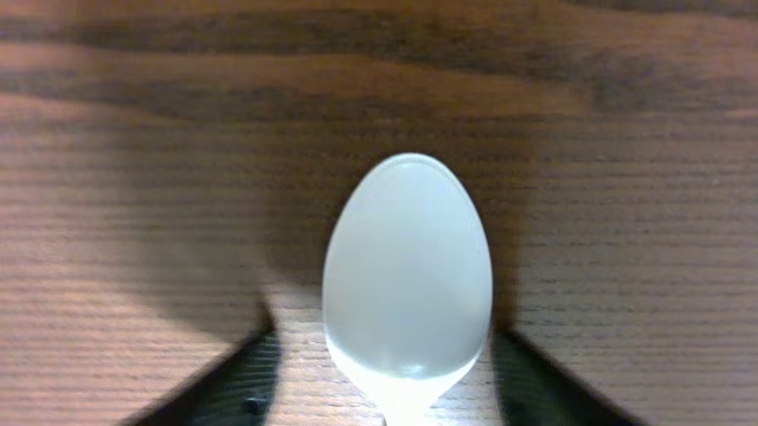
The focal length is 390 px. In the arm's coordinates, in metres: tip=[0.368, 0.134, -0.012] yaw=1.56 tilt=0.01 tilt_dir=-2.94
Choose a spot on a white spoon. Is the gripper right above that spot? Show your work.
White spoon: at (406, 270)
Spot straight below the gripper: (377, 349)
Offset right in the image ~ 0.006 m
Offset up in the image ~ 0.028 m
Image right, in the arm's axes = (cos(yaw), sin(yaw)) = (cos(1.56), sin(1.56)) = (0.011, 1.000)
Image up, in the arm's axes = (-sin(yaw), cos(yaw)) = (-1.000, 0.011)
Move = offset right * image right + offset up * image up = 0.006 * (0.011, 1.000) + 0.028 * (-1.000, 0.011) = (-0.028, 0.006) m
Target = tip + move = (0.368, 0.134) + (-0.028, 0.006) = (0.340, 0.140) m
Length of the move = sqrt((-0.028)**2 + 0.006**2) = 0.029 m
Lined up (within 0.02 m)? 0.029 >= 0.02, so no
